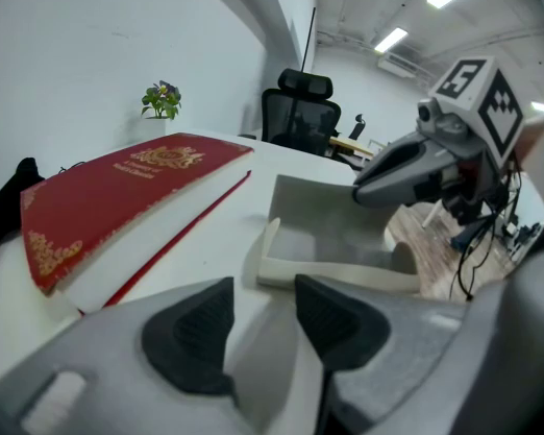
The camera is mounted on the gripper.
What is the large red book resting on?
The red book is lying on a white table.

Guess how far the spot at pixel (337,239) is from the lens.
6.7 inches.

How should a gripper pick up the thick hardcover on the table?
Grip it firmly across both covers near the spine, so it doesn't fall open, and lift it slowly because it looks heavy.

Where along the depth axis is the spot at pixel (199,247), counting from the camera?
5.1 inches.

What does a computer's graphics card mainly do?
It does the calculations needed to draw images and video on the screen.

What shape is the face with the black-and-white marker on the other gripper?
Roughly square

